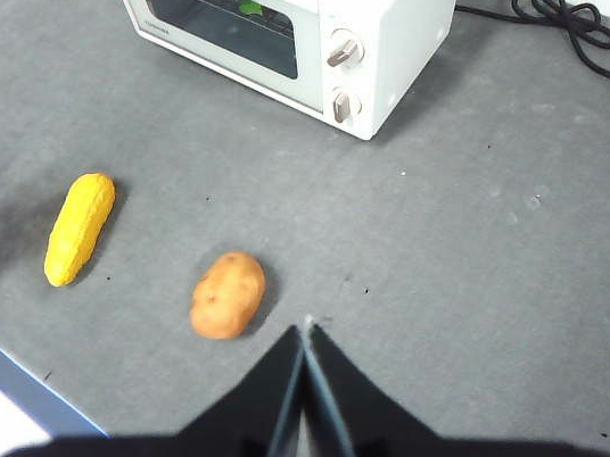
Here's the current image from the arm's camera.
Camera-to-oven at pixel (308, 25) range? A rough figure will do.
Answer:
approximately 50 cm
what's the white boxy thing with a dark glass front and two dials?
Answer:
it's a toaster oven.
I want to know how far the oven at pixel (308, 25) is from the spot at pixel (387, 400). A rough figure will do.
Answer:
approximately 47 cm
If I'm looking through this camera, how far away is the spot at pixel (354, 381)? A rough figure will do.
Answer:
approximately 10 cm
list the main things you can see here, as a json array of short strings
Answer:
["toaster oven", "yellow elongated object", "potato", "black cord", "gripper"]
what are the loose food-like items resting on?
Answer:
a grey surface
